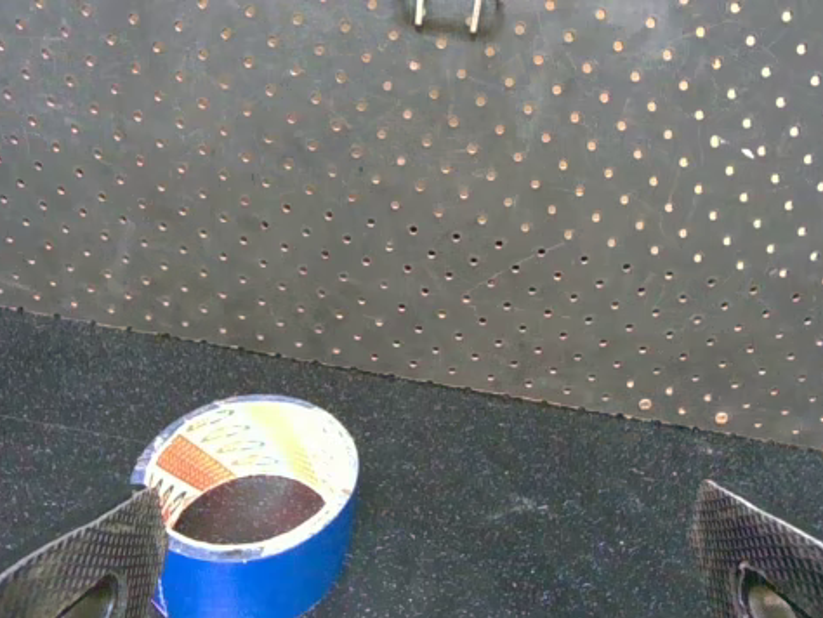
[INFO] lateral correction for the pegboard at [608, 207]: right
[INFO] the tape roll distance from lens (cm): 20.0
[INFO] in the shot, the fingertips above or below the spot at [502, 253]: below
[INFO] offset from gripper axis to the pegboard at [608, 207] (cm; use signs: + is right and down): 9.5, 2.2
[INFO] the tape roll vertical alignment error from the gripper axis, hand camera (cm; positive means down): 10.2
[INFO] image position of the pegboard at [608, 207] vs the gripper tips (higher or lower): higher
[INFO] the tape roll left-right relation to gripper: left
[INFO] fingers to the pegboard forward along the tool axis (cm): 23.7
